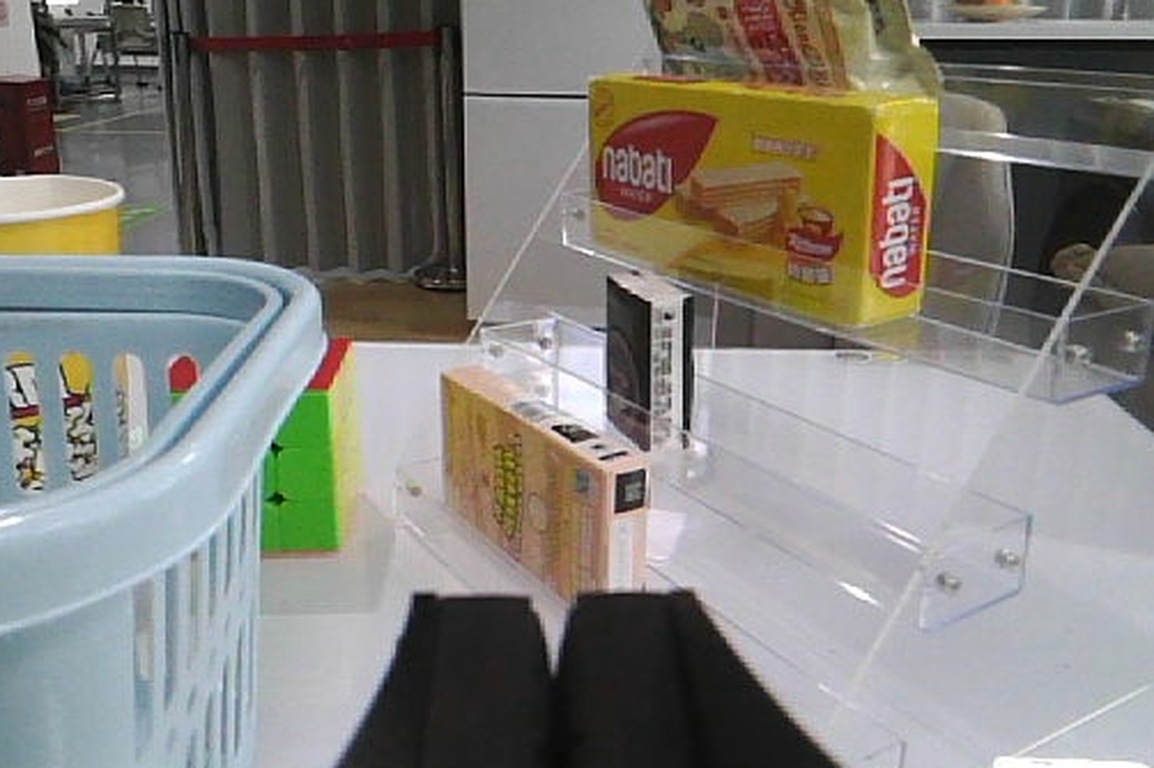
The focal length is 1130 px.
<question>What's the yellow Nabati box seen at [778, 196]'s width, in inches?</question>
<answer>A gripper closing on the yellow Nabati box seen at [778, 196] needs an opening of about 3.6 inches.</answer>
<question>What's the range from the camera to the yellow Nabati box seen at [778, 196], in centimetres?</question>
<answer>In this image, the depth of the yellow Nabati box seen at [778, 196] is roughly 48.7 centimetres.</answer>
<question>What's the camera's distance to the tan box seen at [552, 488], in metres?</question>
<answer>Relative to the camera, the tan box seen at [552, 488] sits at a depth of 0.513 metres.</answer>
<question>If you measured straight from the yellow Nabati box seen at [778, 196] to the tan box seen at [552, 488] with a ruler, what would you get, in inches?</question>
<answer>Straight-line distance, the yellow Nabati box seen at [778, 196] to the tan box seen at [552, 488]: 6.4 inches.</answer>
